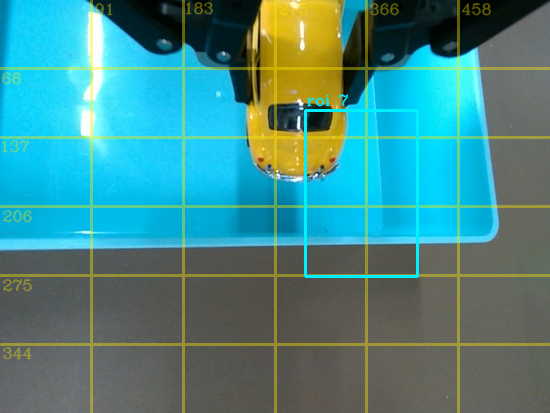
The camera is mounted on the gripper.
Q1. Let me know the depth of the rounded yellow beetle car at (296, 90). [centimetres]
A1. 13.6

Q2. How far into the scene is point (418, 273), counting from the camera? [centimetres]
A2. 31.4

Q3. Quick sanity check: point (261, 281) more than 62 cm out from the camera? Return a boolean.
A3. False

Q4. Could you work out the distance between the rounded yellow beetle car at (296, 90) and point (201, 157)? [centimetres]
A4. 13.5

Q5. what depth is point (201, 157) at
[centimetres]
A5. 25.4

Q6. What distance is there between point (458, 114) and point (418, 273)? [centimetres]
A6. 15.2

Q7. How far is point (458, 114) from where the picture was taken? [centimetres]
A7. 23.3

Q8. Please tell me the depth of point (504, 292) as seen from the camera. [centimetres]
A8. 35.0

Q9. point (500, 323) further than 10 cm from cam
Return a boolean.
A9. True

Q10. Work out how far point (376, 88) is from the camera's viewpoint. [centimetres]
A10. 31.3

